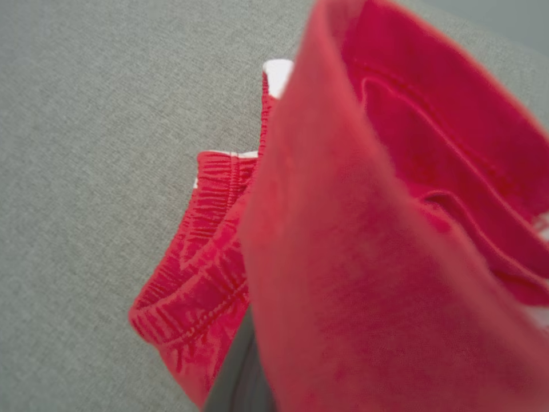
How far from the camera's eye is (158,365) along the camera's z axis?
0.399ft

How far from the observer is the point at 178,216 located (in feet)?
0.457

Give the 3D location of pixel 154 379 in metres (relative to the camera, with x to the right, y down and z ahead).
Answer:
(-0.051, 0.073, 0.120)

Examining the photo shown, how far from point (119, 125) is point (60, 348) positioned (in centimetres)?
11.3

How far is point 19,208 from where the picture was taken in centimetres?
15.0

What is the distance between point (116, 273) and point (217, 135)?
8.3 centimetres

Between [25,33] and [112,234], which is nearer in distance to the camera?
[112,234]

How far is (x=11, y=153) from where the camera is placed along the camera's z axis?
6.31 inches

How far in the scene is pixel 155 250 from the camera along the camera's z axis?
5.33 inches

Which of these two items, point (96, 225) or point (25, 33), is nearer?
point (96, 225)

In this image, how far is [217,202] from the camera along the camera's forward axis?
0.115 m

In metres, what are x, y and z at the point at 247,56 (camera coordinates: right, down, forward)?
(-0.016, -0.090, 0.170)

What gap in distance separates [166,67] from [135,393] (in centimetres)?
16.9

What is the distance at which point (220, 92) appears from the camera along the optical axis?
161mm

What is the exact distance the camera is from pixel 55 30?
7.43 inches

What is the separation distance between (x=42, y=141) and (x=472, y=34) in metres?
0.276

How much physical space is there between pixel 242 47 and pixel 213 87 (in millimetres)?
34

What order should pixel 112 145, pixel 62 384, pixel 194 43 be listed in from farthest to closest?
1. pixel 194 43
2. pixel 112 145
3. pixel 62 384

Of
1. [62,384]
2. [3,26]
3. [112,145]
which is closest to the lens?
[62,384]

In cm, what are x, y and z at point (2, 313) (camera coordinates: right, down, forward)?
(-13.0, 5.1, 13.7)

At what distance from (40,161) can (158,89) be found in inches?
2.92

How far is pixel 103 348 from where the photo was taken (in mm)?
126

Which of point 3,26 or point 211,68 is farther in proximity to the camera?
point 3,26
